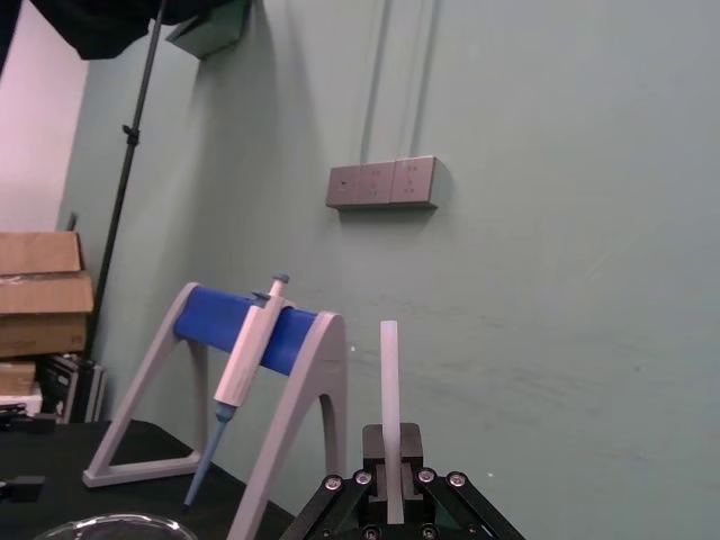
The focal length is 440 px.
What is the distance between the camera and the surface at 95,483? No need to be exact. About 0.55 m.
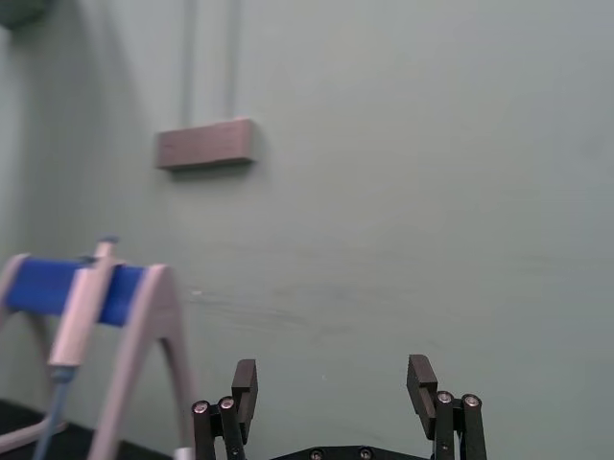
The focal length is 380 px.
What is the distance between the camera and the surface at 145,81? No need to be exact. About 0.98 m.
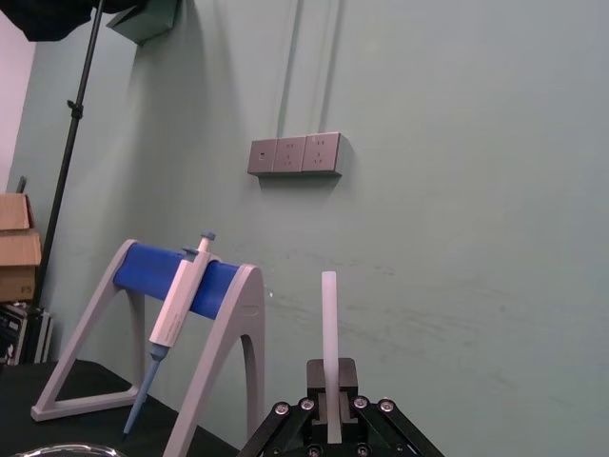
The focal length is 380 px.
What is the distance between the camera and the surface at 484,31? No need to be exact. About 0.69 m.
